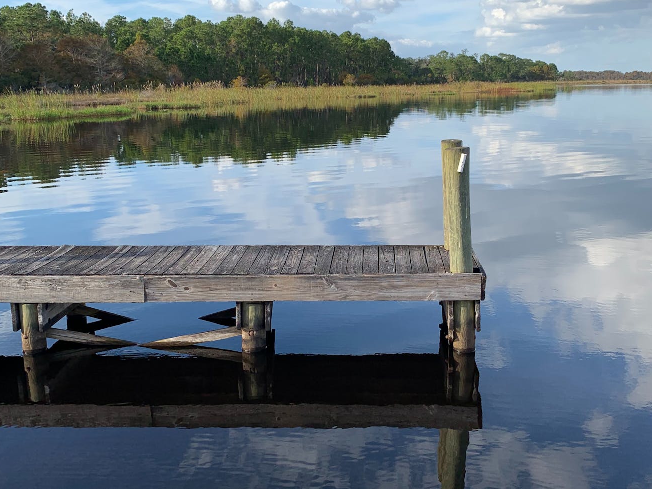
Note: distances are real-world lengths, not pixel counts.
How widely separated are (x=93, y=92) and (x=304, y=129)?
27438 millimetres

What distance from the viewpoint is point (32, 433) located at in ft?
19.6

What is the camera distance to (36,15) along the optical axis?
75106mm

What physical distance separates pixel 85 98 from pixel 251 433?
44392 mm

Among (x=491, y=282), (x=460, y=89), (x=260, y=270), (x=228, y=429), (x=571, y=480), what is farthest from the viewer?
(x=460, y=89)

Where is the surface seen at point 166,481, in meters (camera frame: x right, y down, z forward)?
(-1.21, 1.80, 5.16)

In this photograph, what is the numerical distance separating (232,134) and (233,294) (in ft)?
79.4

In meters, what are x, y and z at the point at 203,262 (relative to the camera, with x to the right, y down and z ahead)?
(-1.37, 0.20, 7.56)

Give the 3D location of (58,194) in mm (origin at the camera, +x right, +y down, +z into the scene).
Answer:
(-6719, -1246, 17069)

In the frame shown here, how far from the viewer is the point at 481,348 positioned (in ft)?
24.7

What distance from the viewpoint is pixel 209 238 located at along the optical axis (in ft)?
40.4

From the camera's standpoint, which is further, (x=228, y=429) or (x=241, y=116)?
(x=241, y=116)

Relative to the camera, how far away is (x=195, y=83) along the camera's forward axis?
184 ft

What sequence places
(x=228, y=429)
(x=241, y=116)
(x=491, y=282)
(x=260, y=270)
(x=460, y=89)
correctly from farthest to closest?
(x=460, y=89), (x=241, y=116), (x=491, y=282), (x=260, y=270), (x=228, y=429)

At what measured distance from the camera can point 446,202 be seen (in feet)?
23.8

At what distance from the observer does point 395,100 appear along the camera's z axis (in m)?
61.5

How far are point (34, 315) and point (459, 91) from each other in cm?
7175

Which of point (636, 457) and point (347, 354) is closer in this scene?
point (636, 457)

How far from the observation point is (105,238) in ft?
40.4

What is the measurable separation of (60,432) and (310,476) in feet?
7.76

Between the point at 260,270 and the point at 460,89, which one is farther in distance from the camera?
the point at 460,89

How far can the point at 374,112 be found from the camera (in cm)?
4405

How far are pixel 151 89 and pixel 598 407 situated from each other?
5143cm
